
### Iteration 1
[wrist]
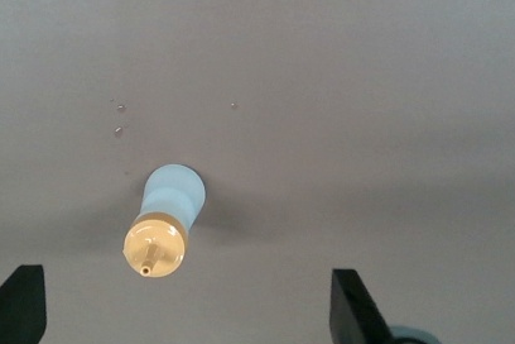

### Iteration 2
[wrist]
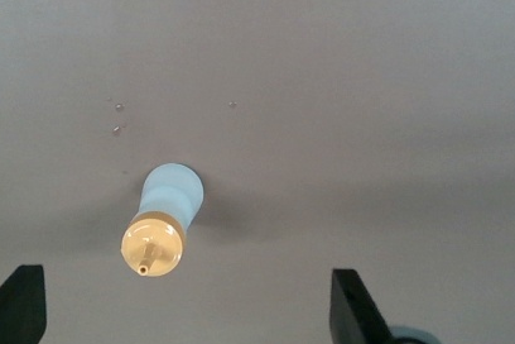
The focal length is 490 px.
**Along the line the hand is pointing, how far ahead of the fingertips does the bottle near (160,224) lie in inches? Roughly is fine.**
10 inches.

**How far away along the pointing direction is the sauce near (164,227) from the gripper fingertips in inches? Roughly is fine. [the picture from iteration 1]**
10 inches.

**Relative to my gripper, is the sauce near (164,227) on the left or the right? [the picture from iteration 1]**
Left.

